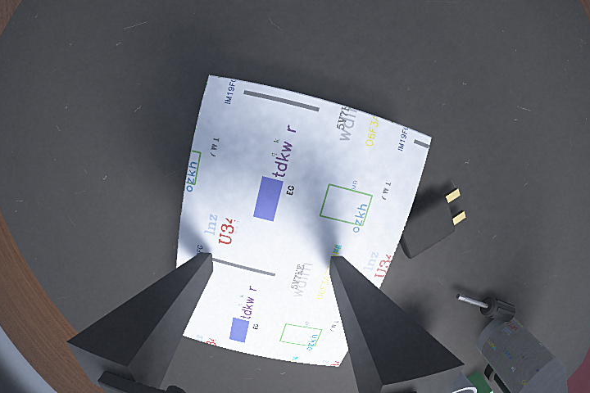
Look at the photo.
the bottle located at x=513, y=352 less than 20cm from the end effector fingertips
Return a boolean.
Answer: False
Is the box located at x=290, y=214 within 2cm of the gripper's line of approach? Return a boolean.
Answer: False
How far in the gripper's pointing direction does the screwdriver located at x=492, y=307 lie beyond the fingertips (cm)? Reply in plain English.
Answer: Counting only the direction the gripper points, the screwdriver located at x=492, y=307 is ahead of the jaw tips by 2.6cm.
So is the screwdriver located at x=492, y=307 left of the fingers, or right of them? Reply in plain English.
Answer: Relative to my fingers, the screwdriver located at x=492, y=307 is on my right.
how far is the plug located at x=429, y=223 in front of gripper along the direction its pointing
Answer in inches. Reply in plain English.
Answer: The forward offset of the plug located at x=429, y=223 from the gripper's fingertips along the tool axis is 1.2in.
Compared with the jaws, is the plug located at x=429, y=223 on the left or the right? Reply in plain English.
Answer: The side of the gripper that the plug located at x=429, y=223 is on is the right.
